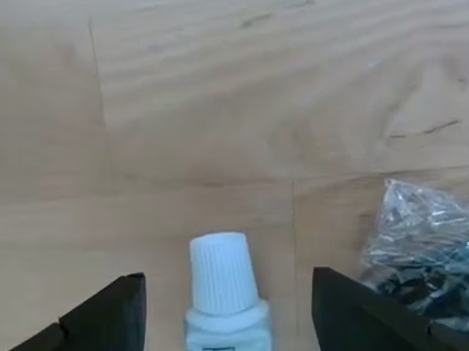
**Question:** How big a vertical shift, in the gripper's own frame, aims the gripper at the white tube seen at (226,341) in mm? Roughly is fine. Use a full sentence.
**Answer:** The gripper's vertical error to the white tube seen at (226,341), expressed in its own frame, is 9 mm down.

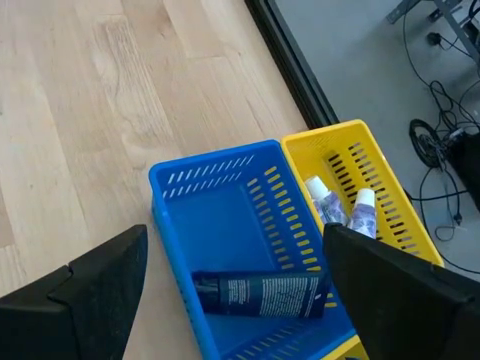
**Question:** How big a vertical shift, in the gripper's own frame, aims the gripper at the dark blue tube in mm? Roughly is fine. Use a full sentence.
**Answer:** The gripper's vertical error to the dark blue tube, expressed in its own frame, is 94 mm down.

